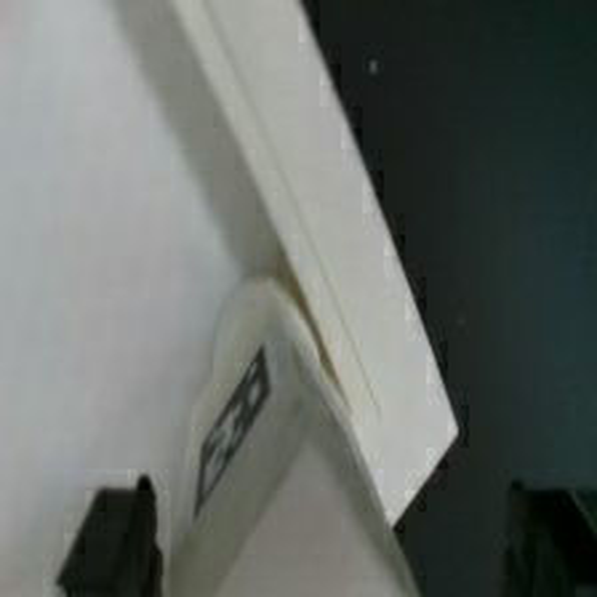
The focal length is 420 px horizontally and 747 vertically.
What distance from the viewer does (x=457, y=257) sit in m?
0.162

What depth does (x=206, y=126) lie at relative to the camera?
13.8 cm

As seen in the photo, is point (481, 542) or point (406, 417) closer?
point (406, 417)

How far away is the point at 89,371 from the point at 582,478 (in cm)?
20.4

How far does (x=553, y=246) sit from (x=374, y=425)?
94mm

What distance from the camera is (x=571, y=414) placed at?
18.2 cm

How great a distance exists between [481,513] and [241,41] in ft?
0.477

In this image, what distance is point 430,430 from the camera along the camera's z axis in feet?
0.444

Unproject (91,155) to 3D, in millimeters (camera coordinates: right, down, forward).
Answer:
(-66, -24, 133)

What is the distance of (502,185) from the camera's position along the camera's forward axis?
0.534 feet

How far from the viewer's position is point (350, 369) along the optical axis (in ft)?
0.418

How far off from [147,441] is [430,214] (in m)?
0.112

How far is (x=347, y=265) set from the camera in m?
0.123

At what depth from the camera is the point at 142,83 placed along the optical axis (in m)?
0.133

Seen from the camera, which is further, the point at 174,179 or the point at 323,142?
the point at 174,179

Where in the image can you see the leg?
(267, 427)

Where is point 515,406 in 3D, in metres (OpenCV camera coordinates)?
(0.089, 0.026, 0.176)

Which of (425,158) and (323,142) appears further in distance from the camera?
(425,158)
